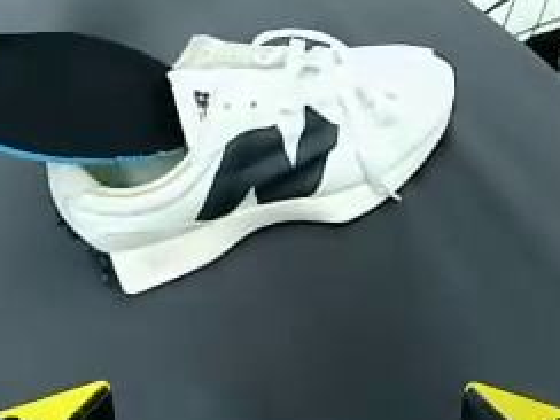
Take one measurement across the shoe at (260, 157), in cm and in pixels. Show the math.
Real size: about 12.1 cm
Opposite edges: (222, 42), (282, 221)
Apparent size = sqrt((282 - 222)^2 + (221 - 42)^2) = 189 px
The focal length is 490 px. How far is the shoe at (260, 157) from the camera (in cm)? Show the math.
Distance from the camera = focal length * real size / apparent size = 490 * 12.1 / 189 = 31.4 cm
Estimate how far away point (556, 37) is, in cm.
86.2
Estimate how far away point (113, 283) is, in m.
0.324
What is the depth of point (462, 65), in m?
0.407
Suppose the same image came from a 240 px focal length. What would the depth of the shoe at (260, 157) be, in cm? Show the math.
Distance from the camera = focal length * real size / apparent size = 240 * 12.1 / 189 = 15.4 cm
